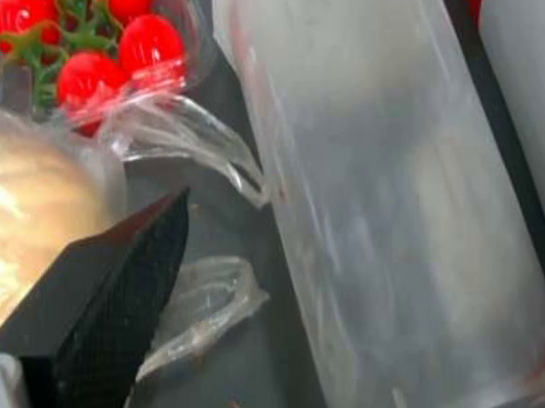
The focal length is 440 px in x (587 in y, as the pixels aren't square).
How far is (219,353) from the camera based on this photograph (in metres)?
0.149

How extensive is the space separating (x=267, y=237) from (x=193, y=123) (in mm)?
46

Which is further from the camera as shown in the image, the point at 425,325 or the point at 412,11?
the point at 412,11

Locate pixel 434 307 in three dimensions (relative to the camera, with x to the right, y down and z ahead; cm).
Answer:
(3.4, 1.7, 9.0)

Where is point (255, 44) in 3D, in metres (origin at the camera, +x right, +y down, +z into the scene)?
(-0.005, -0.040, 0.147)

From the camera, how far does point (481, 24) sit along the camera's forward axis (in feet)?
0.708

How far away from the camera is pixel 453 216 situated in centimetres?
9.8

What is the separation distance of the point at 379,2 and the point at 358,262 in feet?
0.209

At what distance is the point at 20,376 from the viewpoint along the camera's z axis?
72 millimetres

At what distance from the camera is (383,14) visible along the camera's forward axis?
12.8 centimetres

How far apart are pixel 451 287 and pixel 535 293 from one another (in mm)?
19

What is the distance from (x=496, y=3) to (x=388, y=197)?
0.126 m

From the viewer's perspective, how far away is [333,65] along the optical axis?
0.125m

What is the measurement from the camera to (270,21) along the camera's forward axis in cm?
14.3

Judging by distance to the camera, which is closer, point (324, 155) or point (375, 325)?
point (375, 325)

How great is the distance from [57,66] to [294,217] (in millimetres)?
140

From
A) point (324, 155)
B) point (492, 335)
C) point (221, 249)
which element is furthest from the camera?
point (221, 249)

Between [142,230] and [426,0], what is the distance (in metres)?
0.098

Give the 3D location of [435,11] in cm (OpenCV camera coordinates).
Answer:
(5.2, -4.6, 13.3)

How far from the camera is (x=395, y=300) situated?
94 mm

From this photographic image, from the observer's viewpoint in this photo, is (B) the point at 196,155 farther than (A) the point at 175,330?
Yes

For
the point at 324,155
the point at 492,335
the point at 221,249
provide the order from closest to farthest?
the point at 492,335, the point at 324,155, the point at 221,249

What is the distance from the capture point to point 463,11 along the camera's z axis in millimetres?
244
